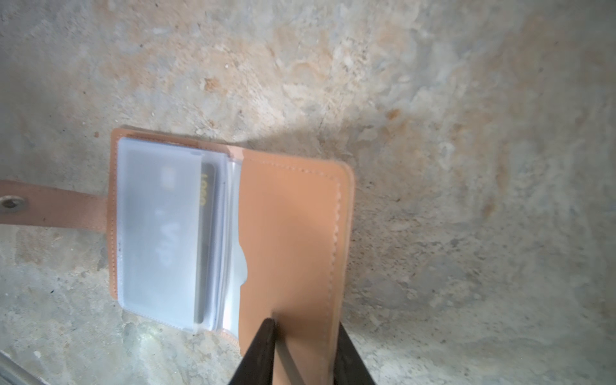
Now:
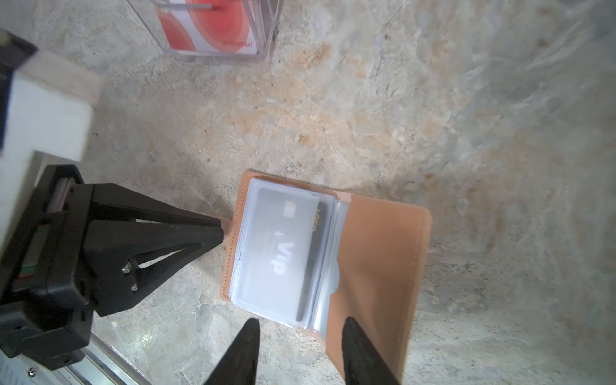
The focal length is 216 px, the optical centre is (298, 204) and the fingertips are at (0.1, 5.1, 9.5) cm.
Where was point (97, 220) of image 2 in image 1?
out of view
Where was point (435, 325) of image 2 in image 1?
[413, 327]
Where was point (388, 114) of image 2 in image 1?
[325, 22]
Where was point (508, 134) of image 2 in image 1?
[513, 25]
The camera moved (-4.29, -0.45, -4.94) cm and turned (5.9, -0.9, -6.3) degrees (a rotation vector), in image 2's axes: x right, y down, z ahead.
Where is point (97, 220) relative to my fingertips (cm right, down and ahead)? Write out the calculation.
Match in image 1: out of view, so can't triangulate
Estimated depth ~ 13.9 cm
Right of the camera = (x - centre x) * depth / focal length = (97 - 298) * 13.9 / 216 = -12.9 cm
Down from the camera = (y - centre y) * depth / focal length = (220 - 204) * 13.9 / 216 = 1.0 cm
Offset = (right, down, depth) - fingertips = (-12.9, 1.0, 13.9) - (0.1, 5.1, 9.5) = (-13.0, -4.1, 4.4) cm
Between the fingers? no
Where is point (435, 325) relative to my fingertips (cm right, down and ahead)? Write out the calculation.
Match in image 1: (413, 327)
Lens distortion: small
With the camera's turn undone = (413, 327) rotated by (-5.9, 0.9, 6.3) degrees = (409, 373)
Shift in y = 373 - 325 = 48 px
Pixels from centre = 373 - 204 = 169 px
Depth = (focal length * move down - pixels from centre * move ahead) / shift = (216 * (-0.45) - 169 * (-4.94)) / 48 = (-97.2 - (-834.86)) / 48 = 737.66 / 48 = 15.4 cm
Right of the camera ~ 9.8 cm
Down from the camera ~ 8.1 cm
Offset = (right, down, depth) - fingertips = (9.8, 8.1, 15.4) - (0.1, 5.1, 9.5) = (9.7, 3.0, 5.9) cm
Between the fingers? no
